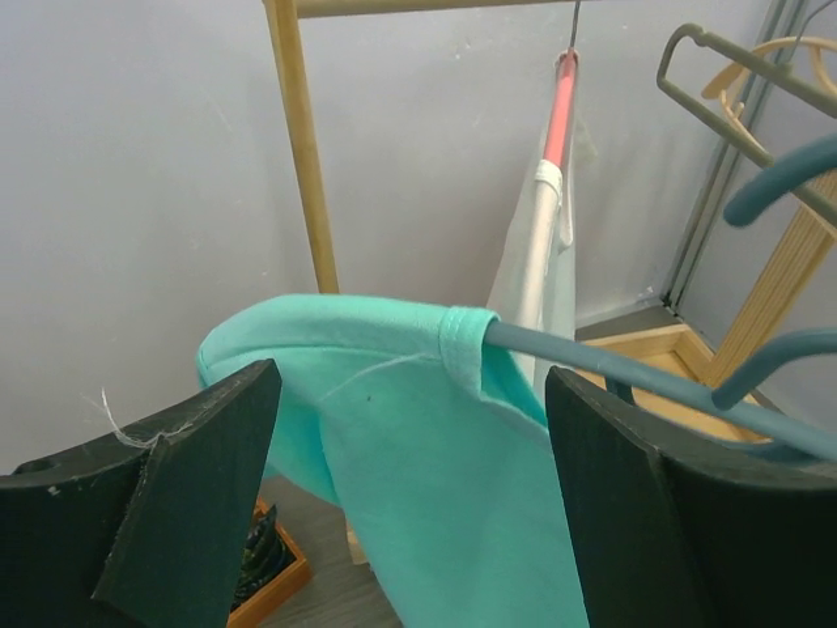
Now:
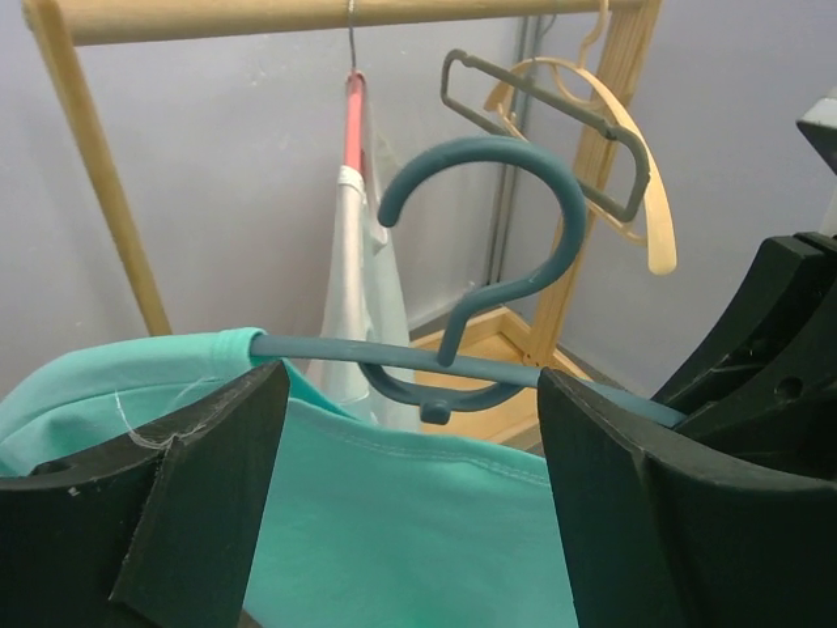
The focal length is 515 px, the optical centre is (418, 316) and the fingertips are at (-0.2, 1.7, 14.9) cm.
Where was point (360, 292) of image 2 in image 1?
[539, 292]
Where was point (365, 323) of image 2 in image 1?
[539, 320]
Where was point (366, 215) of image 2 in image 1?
[559, 216]
